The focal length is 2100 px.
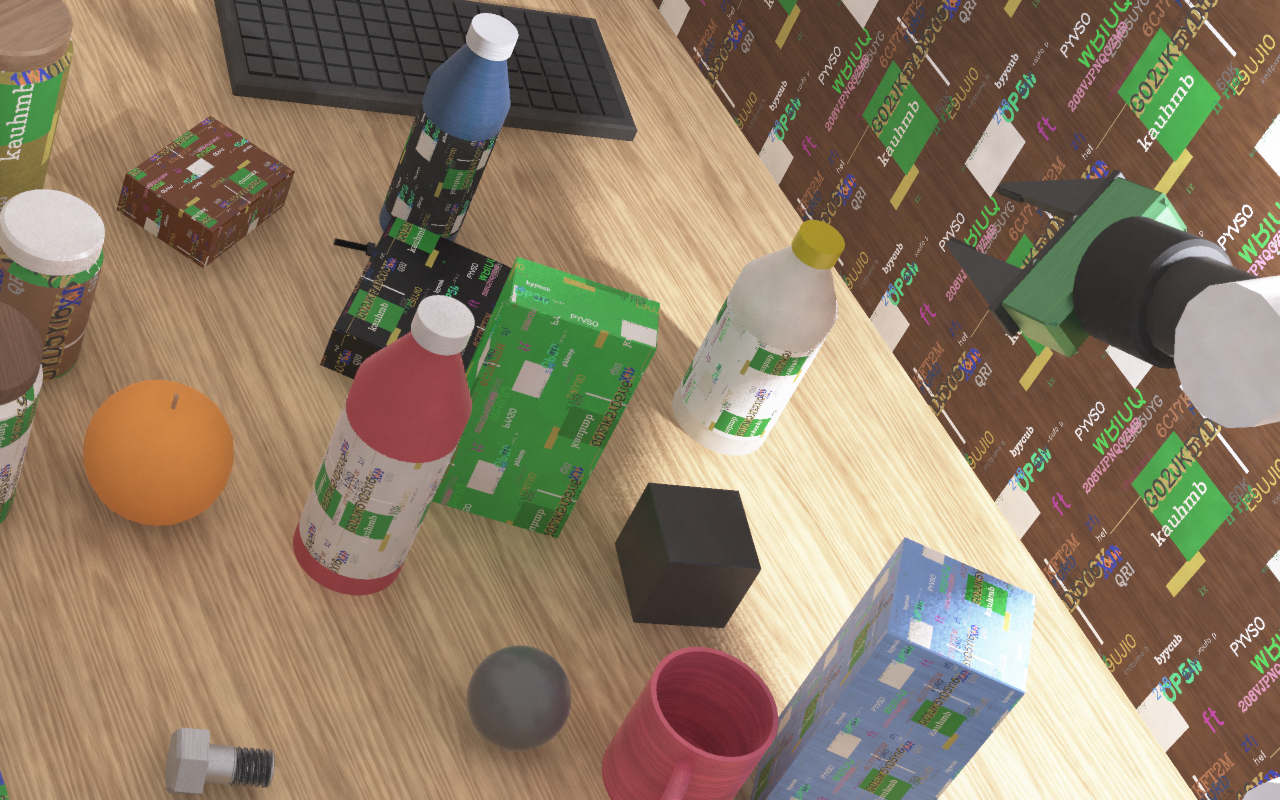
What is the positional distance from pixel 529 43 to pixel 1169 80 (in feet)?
1.67

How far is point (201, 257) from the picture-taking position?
1300mm

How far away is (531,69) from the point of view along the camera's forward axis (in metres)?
1.54

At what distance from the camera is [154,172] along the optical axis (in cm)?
130.1

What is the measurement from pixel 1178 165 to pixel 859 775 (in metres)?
0.43

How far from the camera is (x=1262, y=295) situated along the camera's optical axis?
3.268ft

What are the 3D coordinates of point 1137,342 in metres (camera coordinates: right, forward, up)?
(0.259, 1.090, 0.030)

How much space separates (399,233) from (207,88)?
0.19m

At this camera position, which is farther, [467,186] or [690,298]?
[690,298]

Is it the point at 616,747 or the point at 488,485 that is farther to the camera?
the point at 488,485

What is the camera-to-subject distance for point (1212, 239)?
49.01 inches

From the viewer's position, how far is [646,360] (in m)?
1.15

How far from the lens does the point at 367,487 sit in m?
1.11

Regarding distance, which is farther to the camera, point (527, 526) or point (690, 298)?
point (690, 298)

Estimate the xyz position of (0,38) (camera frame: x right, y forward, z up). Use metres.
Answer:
(-0.359, 1.177, 0.203)

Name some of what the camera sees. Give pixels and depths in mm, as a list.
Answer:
- box (904, 686): 1057 mm

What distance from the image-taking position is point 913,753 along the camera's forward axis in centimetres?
108.7

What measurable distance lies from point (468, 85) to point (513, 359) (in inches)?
8.93
